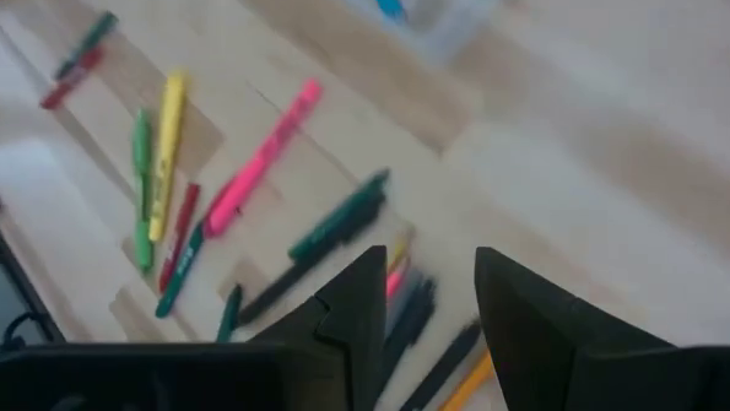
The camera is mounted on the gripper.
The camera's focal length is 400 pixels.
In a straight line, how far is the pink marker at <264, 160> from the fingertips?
The pink marker at <264, 160> is located 20.6 centimetres from the end effector's fingertips.
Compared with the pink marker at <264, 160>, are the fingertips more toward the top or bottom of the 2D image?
The fingertips are closer to the bottom edge than the pink marker at <264, 160>.
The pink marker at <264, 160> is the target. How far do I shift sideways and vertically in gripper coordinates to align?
The sideways and vertical offset from the gripper's axis to the pink marker at <264, 160> is 10.3 centimetres to the left and 2.1 centimetres down.
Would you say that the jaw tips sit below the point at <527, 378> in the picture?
No.
